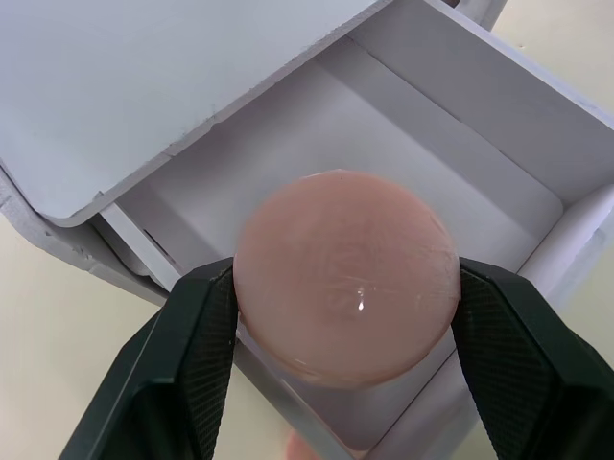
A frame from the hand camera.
(1) How far into the scene is the pink makeup sponge @ (345, 273), counting from the camera?
Options: 0.179 m | 0.042 m | 0.086 m
Solution: 0.086 m
(2) Next: point (413, 402) or point (452, 319), which is closer to the camera?
Options: point (452, 319) | point (413, 402)
Solution: point (452, 319)
(3) How far does the camera sit from point (216, 255)?
Options: 0.139 m | 0.286 m
Solution: 0.139 m
(4) point (73, 206) further than 0.2 m from cam
Options: Yes | No
Solution: No
